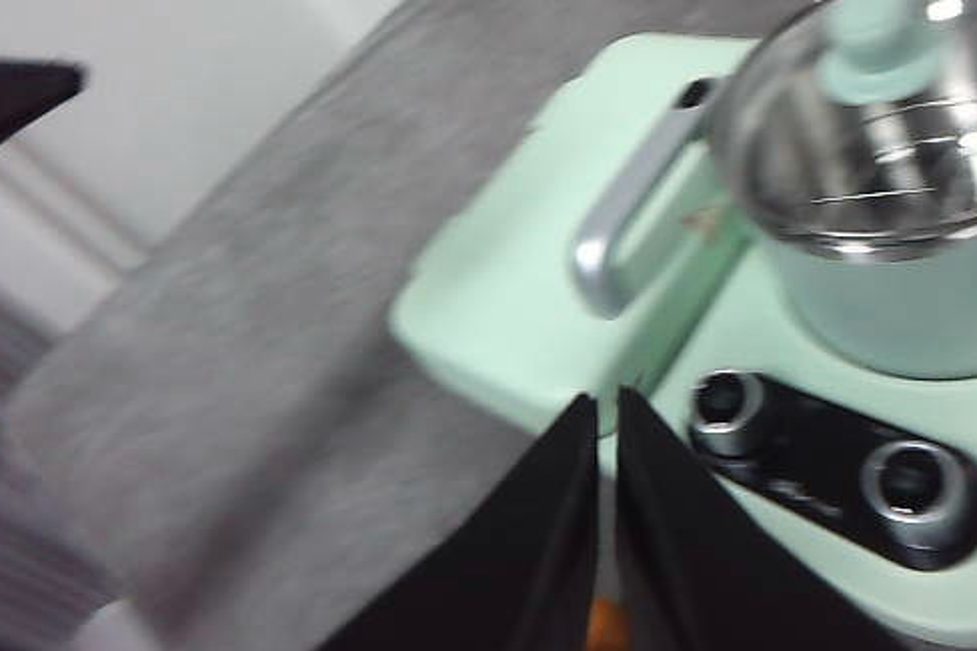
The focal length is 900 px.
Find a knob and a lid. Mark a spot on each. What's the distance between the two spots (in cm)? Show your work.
Knob: pixel (913, 479), depth ≈ 32.9 cm
Lid: pixel (931, 99), depth ≈ 34.2 cm
Offset in the image plane ≈ 14.0 cm
Depth offset = 34.2 − 32.9 = 1.3 cm
Distance = √(offset in the image plane² + depth offset²) = √(14.0² + 1.3²) = 14.1 cm
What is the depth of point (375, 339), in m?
0.64
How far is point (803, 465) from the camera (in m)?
0.37
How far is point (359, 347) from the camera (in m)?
0.64
